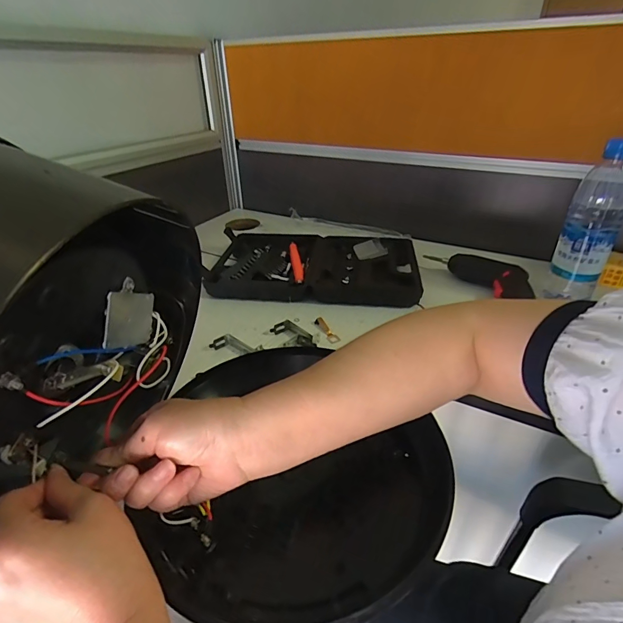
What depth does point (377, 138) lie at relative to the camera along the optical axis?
2.275ft

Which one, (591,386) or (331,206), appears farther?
(331,206)

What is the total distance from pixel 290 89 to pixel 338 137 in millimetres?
146

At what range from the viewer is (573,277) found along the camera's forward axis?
1.758 ft

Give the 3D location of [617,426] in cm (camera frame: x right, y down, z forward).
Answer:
(18.1, 6.8, 22.7)

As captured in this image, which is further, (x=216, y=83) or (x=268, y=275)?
(x=216, y=83)

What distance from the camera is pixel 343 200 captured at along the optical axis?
2.807 feet

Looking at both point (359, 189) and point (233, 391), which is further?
point (359, 189)

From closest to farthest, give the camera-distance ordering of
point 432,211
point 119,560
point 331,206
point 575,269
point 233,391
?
point 119,560 → point 233,391 → point 575,269 → point 432,211 → point 331,206

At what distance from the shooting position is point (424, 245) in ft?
2.56

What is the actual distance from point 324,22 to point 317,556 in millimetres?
812

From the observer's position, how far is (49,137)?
2.974 ft

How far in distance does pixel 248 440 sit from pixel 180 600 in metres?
0.10

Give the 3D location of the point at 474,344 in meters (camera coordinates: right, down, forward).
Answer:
(0.126, 0.025, 0.296)

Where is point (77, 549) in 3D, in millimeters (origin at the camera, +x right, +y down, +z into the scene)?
(-123, 125, 202)

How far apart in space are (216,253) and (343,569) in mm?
611

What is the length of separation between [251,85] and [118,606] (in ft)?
3.00

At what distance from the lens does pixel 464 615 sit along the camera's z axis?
17.23 inches

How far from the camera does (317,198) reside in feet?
2.89

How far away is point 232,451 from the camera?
0.25 meters

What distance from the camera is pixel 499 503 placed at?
693 millimetres

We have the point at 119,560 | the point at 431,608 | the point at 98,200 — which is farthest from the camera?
the point at 431,608

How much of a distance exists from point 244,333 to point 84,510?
1.058ft
